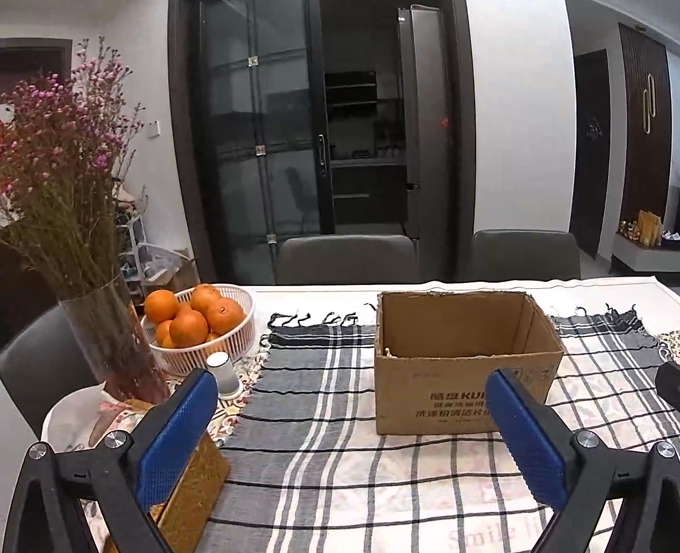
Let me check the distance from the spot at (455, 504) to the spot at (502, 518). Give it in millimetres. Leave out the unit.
63
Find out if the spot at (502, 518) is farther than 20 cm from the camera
yes
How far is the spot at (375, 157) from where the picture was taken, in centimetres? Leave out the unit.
354.7
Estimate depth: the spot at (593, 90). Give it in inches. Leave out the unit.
82.7
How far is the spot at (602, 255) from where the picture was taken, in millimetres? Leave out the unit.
2405
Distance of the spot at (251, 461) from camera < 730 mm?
yes
